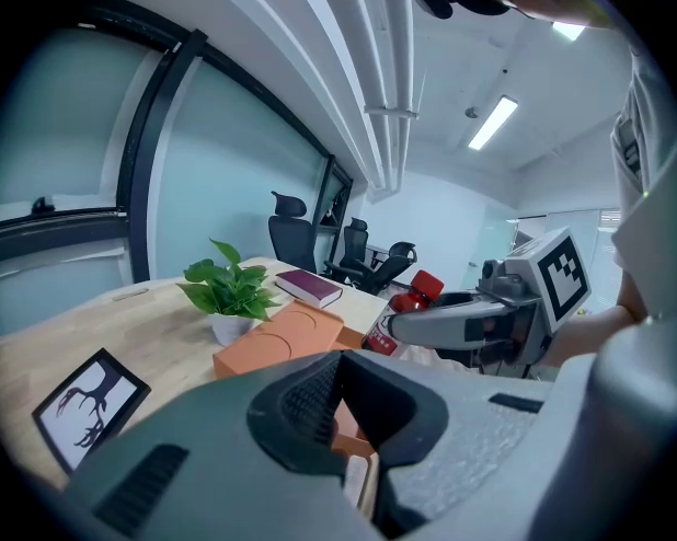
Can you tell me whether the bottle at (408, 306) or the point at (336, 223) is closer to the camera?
bottle at (408, 306)
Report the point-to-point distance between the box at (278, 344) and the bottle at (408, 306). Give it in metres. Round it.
0.2
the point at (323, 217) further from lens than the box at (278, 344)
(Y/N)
Y.
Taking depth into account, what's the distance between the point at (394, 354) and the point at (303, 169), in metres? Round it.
1.8
